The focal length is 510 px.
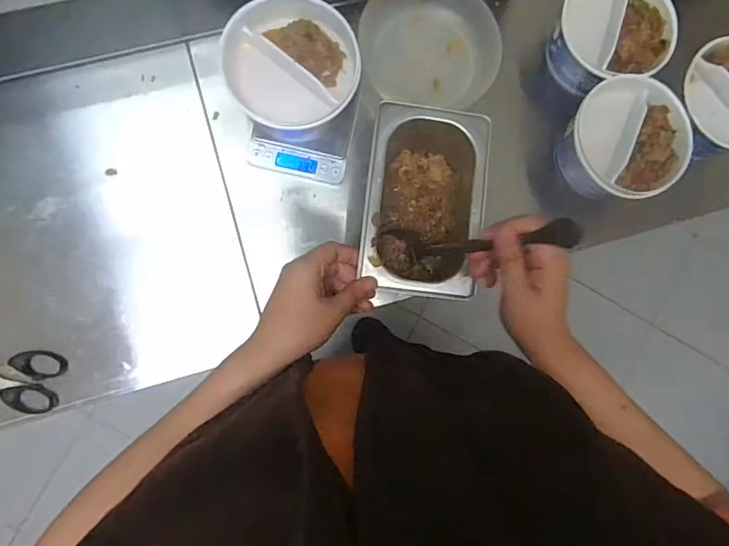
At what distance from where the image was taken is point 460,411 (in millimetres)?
348

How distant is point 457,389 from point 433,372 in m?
0.020

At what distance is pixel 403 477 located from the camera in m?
0.340

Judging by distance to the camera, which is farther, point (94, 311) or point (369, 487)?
point (94, 311)

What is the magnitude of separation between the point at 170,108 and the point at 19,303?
25.1 cm

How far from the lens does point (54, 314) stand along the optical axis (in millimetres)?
537

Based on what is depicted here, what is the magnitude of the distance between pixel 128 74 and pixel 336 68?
0.745 feet

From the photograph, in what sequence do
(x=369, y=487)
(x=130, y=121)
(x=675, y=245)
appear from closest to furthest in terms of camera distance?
(x=369, y=487)
(x=130, y=121)
(x=675, y=245)

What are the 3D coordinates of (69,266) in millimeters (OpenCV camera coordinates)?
(-303, -7, 545)

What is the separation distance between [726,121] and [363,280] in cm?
44.6

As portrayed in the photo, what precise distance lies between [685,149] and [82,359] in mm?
669

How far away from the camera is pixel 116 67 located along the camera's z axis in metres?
0.558

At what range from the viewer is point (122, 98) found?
0.555 meters

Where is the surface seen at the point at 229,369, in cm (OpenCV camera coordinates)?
(-10.0, 7.3, 38.9)

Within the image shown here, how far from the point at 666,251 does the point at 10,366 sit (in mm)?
1521

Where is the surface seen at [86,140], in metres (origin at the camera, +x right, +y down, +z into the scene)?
(-0.289, -0.139, 0.551)

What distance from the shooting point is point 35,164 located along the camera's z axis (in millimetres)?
548

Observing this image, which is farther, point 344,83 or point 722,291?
point 722,291

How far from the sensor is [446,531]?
1.062 feet

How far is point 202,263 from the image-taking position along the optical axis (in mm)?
557

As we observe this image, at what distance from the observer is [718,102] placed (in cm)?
53.9

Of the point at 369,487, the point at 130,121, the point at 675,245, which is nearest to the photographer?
the point at 369,487
